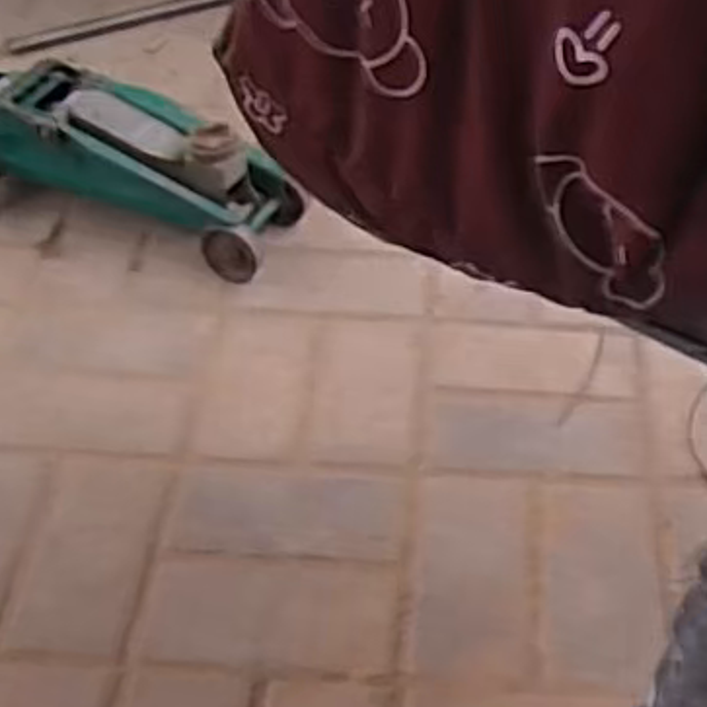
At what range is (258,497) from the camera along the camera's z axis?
96.9 centimetres

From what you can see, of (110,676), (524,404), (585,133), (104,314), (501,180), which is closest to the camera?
(585,133)

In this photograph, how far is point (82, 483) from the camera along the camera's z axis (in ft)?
3.231

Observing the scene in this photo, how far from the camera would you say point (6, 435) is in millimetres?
1041

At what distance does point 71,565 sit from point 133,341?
0.875 feet

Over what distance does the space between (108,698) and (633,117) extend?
0.553 m

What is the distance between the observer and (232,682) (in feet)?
2.729

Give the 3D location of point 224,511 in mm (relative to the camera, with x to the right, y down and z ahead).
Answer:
(-104, 128, 956)

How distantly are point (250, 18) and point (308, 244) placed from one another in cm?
55.9

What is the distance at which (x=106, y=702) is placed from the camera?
0.830 meters

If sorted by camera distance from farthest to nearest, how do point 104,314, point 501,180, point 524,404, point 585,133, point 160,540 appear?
1. point 104,314
2. point 524,404
3. point 160,540
4. point 501,180
5. point 585,133

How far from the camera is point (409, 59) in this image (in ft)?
1.945

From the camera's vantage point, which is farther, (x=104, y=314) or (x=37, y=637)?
(x=104, y=314)

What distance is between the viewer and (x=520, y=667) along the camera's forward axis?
83.4cm

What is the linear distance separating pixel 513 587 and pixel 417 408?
21.3 cm

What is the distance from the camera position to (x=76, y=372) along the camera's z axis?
1.093 metres

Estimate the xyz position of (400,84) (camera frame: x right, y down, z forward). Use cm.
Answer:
(2.4, -14.0, 60.8)

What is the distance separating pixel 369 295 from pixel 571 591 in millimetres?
390

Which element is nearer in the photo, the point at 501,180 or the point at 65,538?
the point at 501,180

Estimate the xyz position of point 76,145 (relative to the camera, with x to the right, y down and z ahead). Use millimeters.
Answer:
(-281, -212, 1195)

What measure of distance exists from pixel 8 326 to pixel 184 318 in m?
0.173

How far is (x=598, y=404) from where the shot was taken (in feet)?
3.452

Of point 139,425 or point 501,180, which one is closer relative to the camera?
point 501,180
